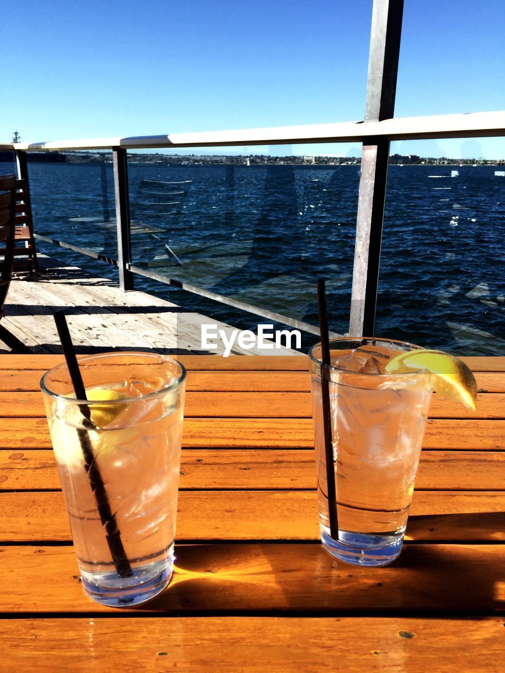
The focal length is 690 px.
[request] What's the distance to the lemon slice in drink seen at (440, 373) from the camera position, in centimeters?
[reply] 44.8 centimeters
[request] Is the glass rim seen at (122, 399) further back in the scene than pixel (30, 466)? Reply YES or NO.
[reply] NO
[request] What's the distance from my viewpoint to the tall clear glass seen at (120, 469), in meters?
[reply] 0.410 meters
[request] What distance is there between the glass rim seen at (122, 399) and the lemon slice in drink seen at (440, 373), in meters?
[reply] 0.205 meters
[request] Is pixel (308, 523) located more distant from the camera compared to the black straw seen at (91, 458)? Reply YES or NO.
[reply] YES
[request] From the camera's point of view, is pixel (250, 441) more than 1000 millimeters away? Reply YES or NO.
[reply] NO
